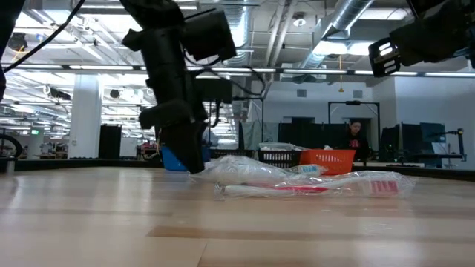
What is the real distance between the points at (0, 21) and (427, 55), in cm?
64.1
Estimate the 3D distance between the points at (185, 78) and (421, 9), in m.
0.343
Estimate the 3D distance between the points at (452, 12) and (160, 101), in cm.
35.2
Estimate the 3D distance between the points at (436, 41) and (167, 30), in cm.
33.4
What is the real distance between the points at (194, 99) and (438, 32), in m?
0.315
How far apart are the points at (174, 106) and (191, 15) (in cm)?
16.2
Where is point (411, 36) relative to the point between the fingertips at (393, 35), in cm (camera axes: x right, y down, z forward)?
2.0, 0.3, -0.2
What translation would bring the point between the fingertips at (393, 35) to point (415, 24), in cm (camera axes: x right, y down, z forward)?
2.6, -1.2, 0.0
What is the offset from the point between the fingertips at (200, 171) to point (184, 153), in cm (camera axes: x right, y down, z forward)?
-1.6, -2.9, -3.1
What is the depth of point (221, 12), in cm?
32.2
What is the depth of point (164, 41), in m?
0.324
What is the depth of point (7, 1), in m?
0.378
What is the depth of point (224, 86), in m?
0.326
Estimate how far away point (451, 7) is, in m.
0.283
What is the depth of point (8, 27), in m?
0.391
